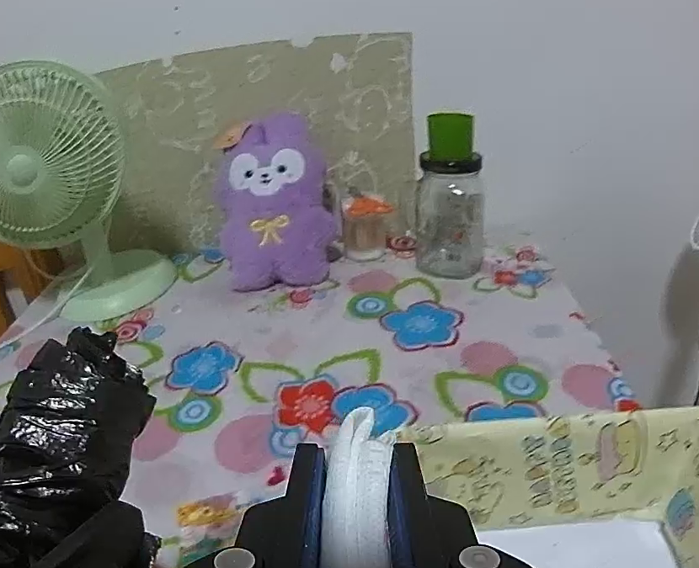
Prompt: camera to the point at (169, 139) distance pls
Use a full sentence.
Response: The point at (169, 139) lies at roughly 67.5cm from the camera.

Prompt: camera to the purple plush toy at (277, 216) distance pls
Use a full sentence.
Response: The purple plush toy at (277, 216) lies at roughly 59.4cm from the camera.

Prompt: camera to the point at (403, 94) distance pls
Use a full sentence.
Response: The point at (403, 94) lies at roughly 65.2cm from the camera.

Prompt: camera to the point at (56, 554) distance pls
Use a full sentence.
Response: The point at (56, 554) lies at roughly 9.5cm from the camera.

Prompt: camera to the point at (405, 505) distance pls
Use a full sentence.
Response: The point at (405, 505) lies at roughly 8.9cm from the camera.

Prompt: camera to the green desk fan at (41, 183) distance pls
Use a full sentence.
Response: The green desk fan at (41, 183) lies at roughly 46.4cm from the camera.

Prompt: Does the point at (62, 160) appear closer to the camera than the point at (560, 477) in this picture? Yes or no?
Response: no

